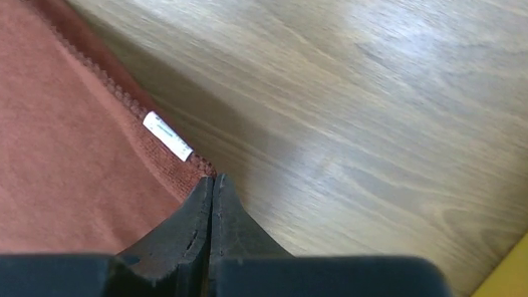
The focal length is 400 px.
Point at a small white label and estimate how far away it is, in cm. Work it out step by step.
Location: (162, 130)
Edges: (146, 115), (187, 156)
Size in the image = √((187 − 146)² + (156 − 115)²) = 58 px
Real size ≈ 3.0 cm
Distance = focal length × real size ÷ size in the image = 400 × 3.0 ÷ 58 = 20.7 cm
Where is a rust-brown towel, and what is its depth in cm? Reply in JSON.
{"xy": [34, 156], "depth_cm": 25.0}
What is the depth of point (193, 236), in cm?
8.8
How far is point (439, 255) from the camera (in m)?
0.216
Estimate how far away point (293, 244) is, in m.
0.232
